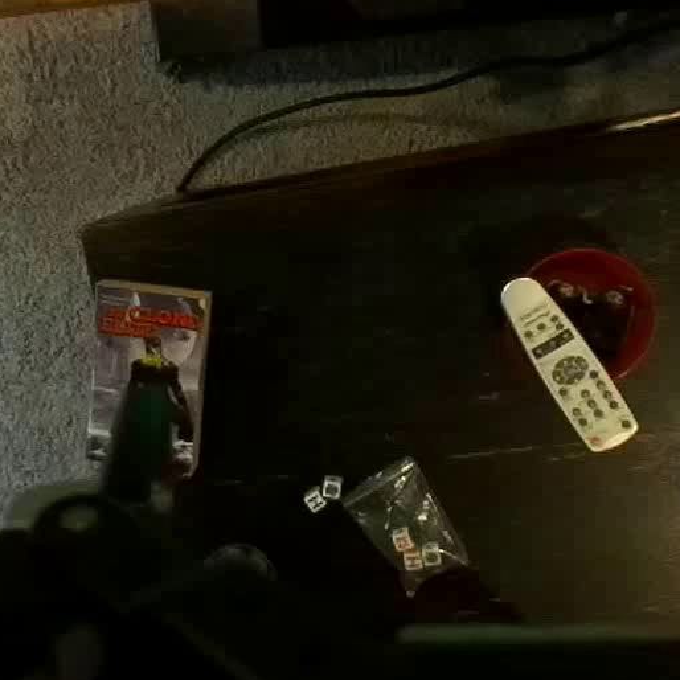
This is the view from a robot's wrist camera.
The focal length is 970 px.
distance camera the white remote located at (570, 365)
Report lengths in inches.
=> 30.8 in.
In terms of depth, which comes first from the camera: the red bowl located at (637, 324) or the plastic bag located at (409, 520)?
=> The red bowl.
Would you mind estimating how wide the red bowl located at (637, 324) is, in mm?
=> 67 mm.
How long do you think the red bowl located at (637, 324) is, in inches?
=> 4.2 in.
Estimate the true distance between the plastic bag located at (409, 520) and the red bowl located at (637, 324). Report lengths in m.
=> 0.281 m.
